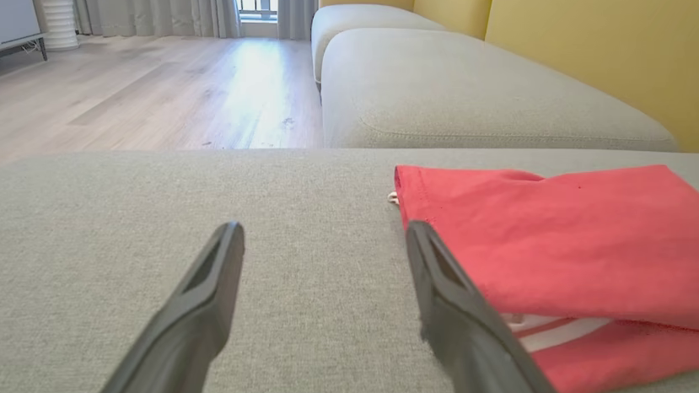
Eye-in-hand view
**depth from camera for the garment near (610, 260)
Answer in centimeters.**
21.9

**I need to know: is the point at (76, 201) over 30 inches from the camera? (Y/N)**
N

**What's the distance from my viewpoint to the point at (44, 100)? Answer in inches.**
68.7

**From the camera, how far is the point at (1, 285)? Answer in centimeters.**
22.9

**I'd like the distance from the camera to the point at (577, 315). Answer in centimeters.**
19.1

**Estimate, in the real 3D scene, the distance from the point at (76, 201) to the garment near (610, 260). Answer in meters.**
0.372

